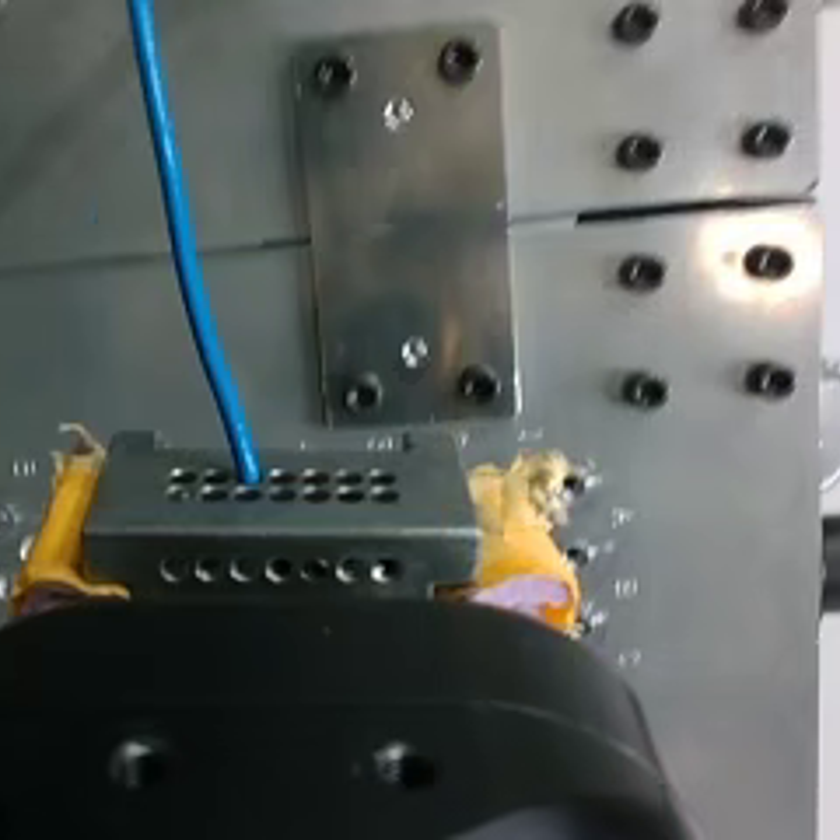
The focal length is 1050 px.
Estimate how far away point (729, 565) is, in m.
0.301
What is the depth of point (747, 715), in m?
0.309
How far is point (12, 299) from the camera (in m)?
0.290
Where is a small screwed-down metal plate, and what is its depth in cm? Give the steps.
Location: (397, 92)
Opposite edges: (314, 231), (506, 220)
Apparent span = √((506 - 314)² + (231 - 220)²) = 192 px
Physical span ≈ 5.2 cm
Distance = focal length · physical span / apparent span = 1050 · 5.2 / 192 = 28.4 cm
